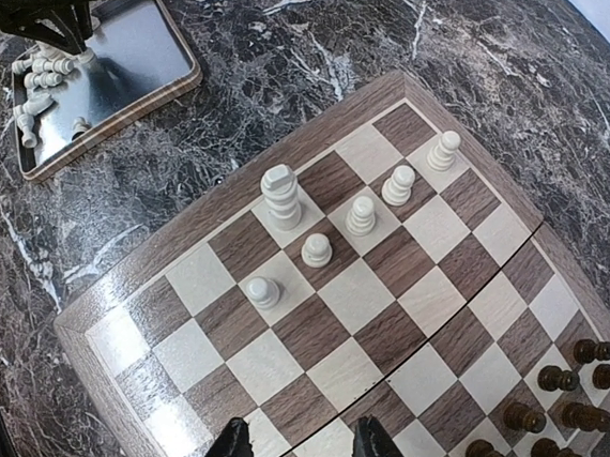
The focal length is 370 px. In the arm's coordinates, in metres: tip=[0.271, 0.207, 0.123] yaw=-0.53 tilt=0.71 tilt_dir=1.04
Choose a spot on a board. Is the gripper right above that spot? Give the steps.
Board: pixel (433, 317)
Where the gripper would land: (303, 394)
Error right in the picture ≈ 0.070 m
Error up in the picture ≈ 0.039 m
Picture right, in the arm's axes = (cos(yaw), sin(yaw)) = (cos(-0.53), sin(-0.53)) = (0.863, -0.506)
Picture up, in the arm's axes = (-sin(yaw), cos(yaw)) = (0.506, 0.863)
Move = error right × picture right + error up × picture up = 0.070 × (0.863, -0.506) + 0.039 × (0.506, 0.863) = (0.080, -0.002) m
New position = tip + move = (0.271, 0.207) + (0.080, -0.002) = (0.351, 0.205) m
Length of the move = √(0.080² + (-0.002)²) = 0.080 m
Lined up (within 0.02 m)? 0.080 ≥ 0.02, so no
